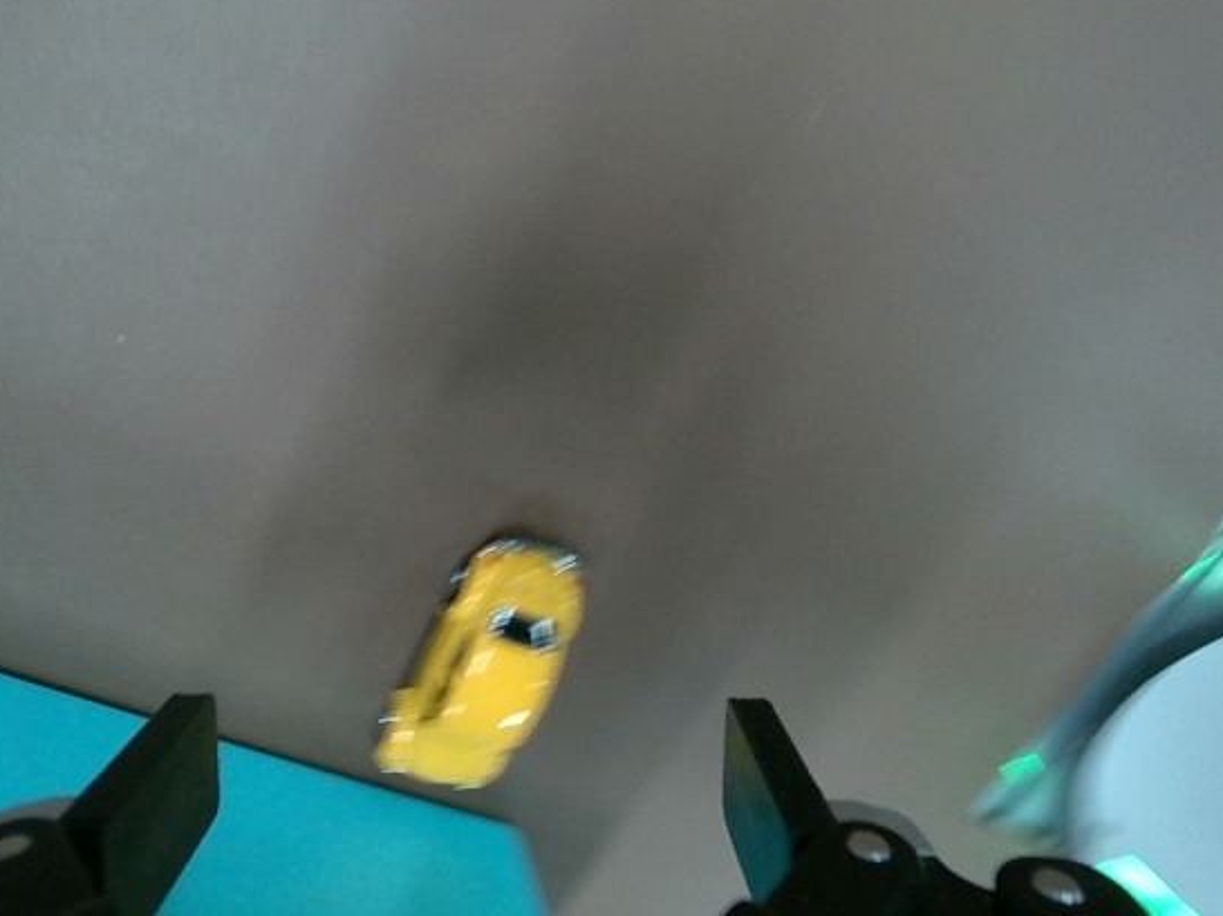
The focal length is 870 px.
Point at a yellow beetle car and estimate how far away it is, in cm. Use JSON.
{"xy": [469, 704], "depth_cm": 29.9}
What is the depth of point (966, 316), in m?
0.332
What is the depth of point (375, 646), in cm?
33.4
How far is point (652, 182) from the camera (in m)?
0.292
